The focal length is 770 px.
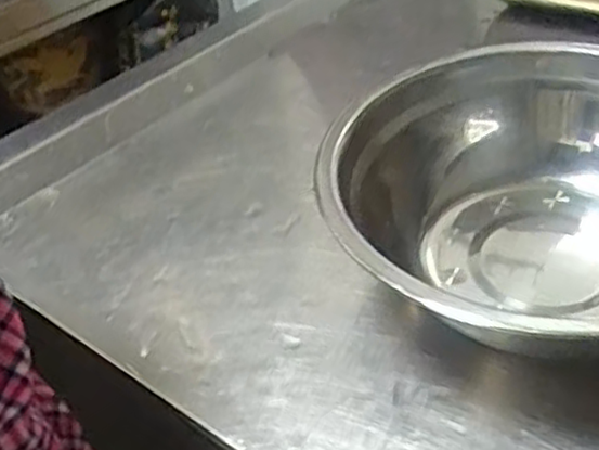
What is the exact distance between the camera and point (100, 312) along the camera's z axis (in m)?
0.37

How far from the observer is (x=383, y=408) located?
0.998 feet

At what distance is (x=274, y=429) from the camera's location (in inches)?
11.93

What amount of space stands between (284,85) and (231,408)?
0.932 ft

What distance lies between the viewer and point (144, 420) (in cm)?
35.9

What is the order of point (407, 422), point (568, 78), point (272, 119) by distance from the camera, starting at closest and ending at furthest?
point (407, 422), point (568, 78), point (272, 119)

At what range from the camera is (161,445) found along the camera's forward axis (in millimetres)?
367

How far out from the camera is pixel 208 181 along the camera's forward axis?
0.45 meters

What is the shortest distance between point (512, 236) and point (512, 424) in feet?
0.60

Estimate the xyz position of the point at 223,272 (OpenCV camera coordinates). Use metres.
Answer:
(-0.036, 0.022, 0.378)

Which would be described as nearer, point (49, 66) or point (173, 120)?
point (173, 120)

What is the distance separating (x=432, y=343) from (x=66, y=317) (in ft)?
0.56

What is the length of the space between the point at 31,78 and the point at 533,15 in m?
1.21

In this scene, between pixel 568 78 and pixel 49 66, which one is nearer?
pixel 568 78

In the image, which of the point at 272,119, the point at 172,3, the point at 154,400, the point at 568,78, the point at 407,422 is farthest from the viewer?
the point at 172,3

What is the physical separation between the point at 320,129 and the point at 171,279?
0.543 ft

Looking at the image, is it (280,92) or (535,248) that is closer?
(535,248)

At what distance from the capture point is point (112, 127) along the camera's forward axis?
504 mm

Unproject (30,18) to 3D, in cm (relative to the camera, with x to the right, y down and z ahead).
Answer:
(-51.4, -39.6, 149.8)

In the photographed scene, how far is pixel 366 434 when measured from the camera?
0.30 meters

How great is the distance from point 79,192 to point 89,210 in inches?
0.87

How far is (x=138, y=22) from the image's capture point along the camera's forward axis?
1543 millimetres

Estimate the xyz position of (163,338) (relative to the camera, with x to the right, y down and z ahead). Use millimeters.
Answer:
(-60, 50, 352)
